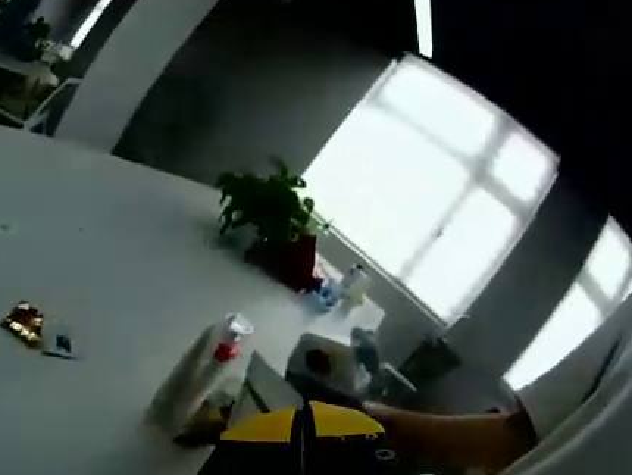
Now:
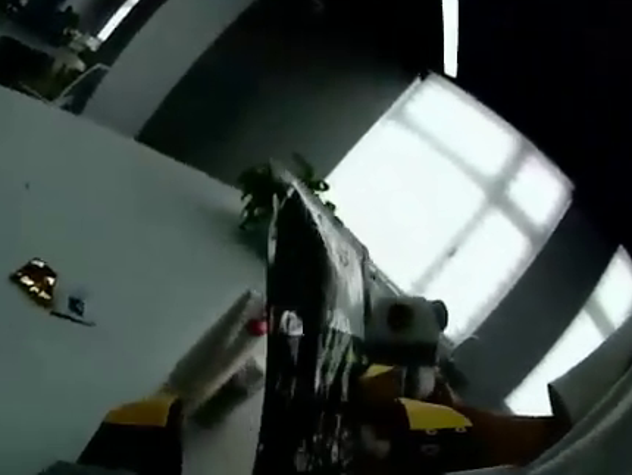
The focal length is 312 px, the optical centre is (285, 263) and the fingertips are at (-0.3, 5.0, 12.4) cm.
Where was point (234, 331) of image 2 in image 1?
[206, 357]
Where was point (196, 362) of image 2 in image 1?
[174, 387]
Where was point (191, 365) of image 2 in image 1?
[171, 390]
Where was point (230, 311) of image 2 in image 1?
[202, 336]
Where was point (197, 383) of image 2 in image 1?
[178, 406]
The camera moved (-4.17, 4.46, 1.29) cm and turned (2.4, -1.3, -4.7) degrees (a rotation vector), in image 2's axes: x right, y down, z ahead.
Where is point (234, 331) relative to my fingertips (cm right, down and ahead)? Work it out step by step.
In image 1: (206, 357)
Lens distortion: too large to triangulate
Estimated depth ≈ 31.0 cm
Right of the camera ≈ -5.2 cm
Down from the camera ≈ 6.9 cm
From the fingertips = (right, down, depth) - fingertips = (-5.2, 6.9, 31.0) - (-0.3, 5.0, 12.4) = (-4.9, 1.9, 18.6) cm
Between the fingers? no
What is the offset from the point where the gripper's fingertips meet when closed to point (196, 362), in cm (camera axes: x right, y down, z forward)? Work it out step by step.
In image 1: (174, 387)
Lens distortion: too large to triangulate
Estimated depth ≈ 31.5 cm
Right of the camera ≈ -9.7 cm
Down from the camera ≈ 10.6 cm
From the fingertips = (right, down, depth) - fingertips = (-9.7, 10.6, 31.5) - (-0.3, 5.0, 12.4) = (-9.4, 5.6, 19.1) cm
Between the fingers? no
